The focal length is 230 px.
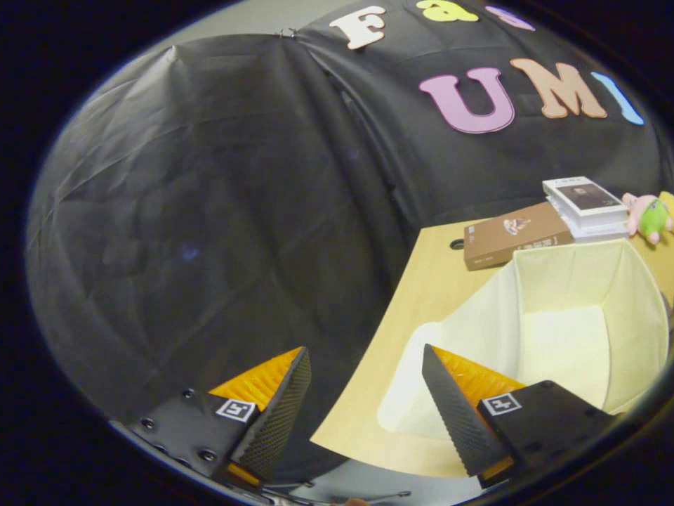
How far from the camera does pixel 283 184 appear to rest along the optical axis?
581mm

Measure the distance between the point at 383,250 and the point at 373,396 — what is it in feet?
1.81

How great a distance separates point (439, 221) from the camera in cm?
88.0

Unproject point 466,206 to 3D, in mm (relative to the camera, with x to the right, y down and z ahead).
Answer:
(498, -214, 782)

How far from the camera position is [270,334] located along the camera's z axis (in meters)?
0.46

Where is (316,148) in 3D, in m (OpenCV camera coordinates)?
(-0.071, -0.367, 0.642)

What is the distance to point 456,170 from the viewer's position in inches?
28.24

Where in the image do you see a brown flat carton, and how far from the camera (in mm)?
(517,236), 397 mm

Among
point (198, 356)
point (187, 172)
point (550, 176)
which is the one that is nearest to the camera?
point (198, 356)

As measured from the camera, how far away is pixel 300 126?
0.62m

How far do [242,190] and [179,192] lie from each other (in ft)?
0.53

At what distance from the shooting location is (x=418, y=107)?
2.088ft

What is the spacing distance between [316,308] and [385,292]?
263 millimetres

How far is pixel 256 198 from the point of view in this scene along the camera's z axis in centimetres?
53.1

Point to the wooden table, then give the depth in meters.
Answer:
(425, 294), 0.506 meters

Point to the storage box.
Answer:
[587,309]

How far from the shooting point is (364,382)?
363mm

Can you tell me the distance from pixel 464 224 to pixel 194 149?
87.2 centimetres

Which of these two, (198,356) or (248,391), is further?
(198,356)

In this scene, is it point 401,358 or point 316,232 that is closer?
point 401,358
